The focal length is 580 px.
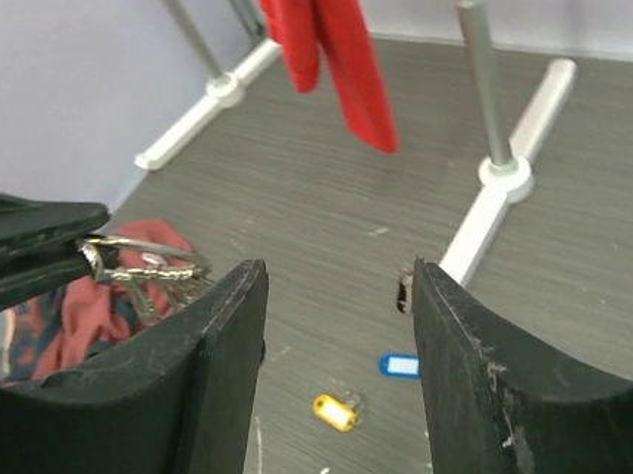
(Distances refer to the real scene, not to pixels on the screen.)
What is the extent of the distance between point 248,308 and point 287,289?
561 millimetres

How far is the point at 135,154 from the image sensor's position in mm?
957

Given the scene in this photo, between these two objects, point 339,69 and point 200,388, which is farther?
point 339,69

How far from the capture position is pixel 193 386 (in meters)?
0.08

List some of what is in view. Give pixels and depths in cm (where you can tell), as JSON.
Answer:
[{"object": "yellow tag", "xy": [337, 411], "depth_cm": 57.1}, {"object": "blue-tagged key", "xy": [398, 364], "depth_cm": 57.5}, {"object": "keyring", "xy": [137, 263]}]

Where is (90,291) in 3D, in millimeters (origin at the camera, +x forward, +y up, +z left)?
(700, -64, 267)

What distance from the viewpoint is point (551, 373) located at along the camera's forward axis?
76mm

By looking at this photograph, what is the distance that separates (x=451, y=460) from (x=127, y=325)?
0.63 meters

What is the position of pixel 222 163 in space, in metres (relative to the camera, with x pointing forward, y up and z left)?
(0.856, 0.109, 0.138)

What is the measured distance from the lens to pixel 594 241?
569 millimetres

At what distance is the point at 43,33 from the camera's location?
79.1cm

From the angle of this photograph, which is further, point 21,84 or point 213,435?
point 21,84

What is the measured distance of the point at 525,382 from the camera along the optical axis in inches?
2.83

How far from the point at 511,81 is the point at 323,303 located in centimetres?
38.0

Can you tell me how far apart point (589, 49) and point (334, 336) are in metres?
0.49

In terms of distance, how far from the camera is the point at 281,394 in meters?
0.61

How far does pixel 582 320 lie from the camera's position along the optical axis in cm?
53.2

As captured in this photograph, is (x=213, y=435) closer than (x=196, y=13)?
Yes
